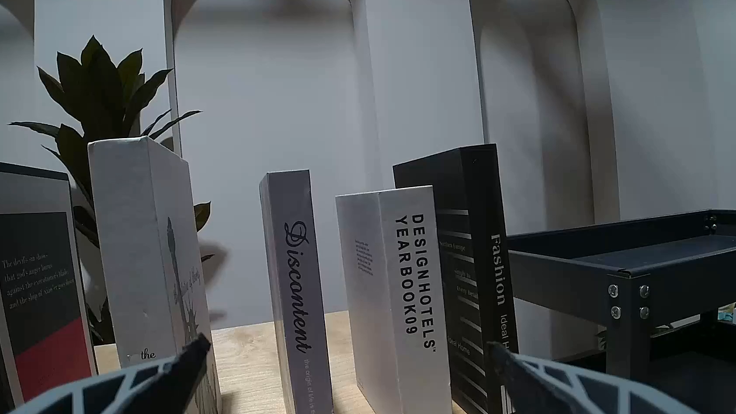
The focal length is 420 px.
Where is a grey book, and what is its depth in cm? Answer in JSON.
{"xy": [287, 193], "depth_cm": 29.7}
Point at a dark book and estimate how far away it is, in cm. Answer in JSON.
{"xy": [462, 175], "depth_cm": 34.4}
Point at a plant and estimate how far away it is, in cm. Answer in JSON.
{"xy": [101, 93], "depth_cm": 119.1}
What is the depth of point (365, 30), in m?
1.731
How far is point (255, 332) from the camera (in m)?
0.728
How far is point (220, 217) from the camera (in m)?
1.776
